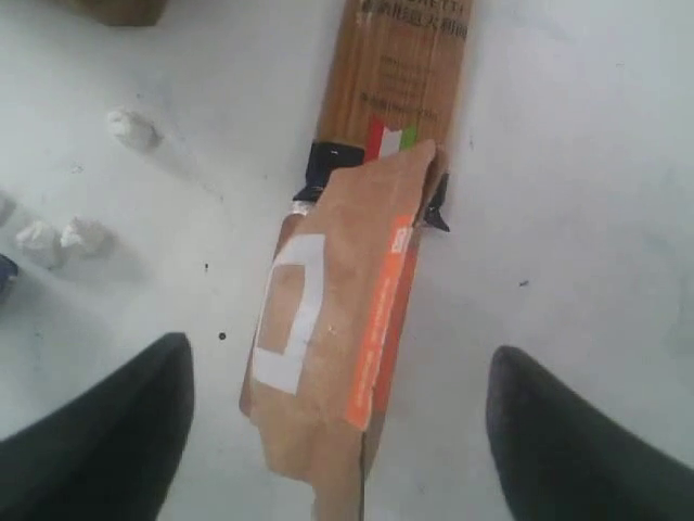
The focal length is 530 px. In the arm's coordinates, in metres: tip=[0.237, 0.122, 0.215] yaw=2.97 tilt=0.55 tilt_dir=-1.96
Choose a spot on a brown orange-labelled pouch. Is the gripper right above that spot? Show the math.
Brown orange-labelled pouch: at (323, 353)
Spot straight below the gripper: (313, 363)
Offset right in the image: about 0.003 m
Offset up in the image: about 0.004 m
Image right, in the arm's axes = (cos(yaw), sin(yaw)) = (cos(2.97), sin(2.97)) = (-0.985, 0.171)
Image up, in the arm's axes = (-sin(yaw), cos(yaw)) = (-0.171, -0.985)
Move = offset right * image right + offset up * image up = 0.003 * (-0.985, 0.171) + 0.004 * (-0.171, -0.985) = (-0.004, -0.003) m
Target = tip + move = (0.237, 0.122) + (-0.004, -0.003) = (0.233, 0.119) m
Distance to move = sqrt((-0.004)^2 + (-0.003)^2) = 0.005 m
Lined up (within 0.02 m)? 0.005 < 0.02, so yes
